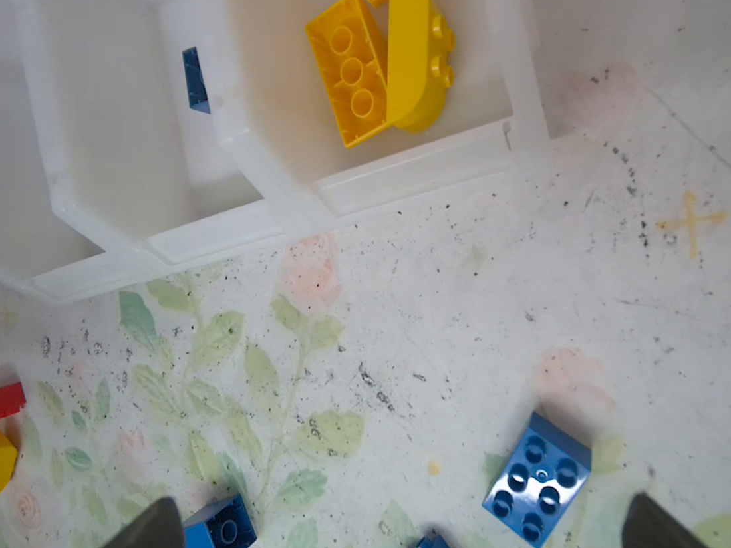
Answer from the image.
How far are you from the studded blue lego at (540, 482)? Measure from the fingertips.
a) 19.5 centimeters
b) 27.8 centimeters
c) 13.7 centimeters
c) 13.7 centimeters
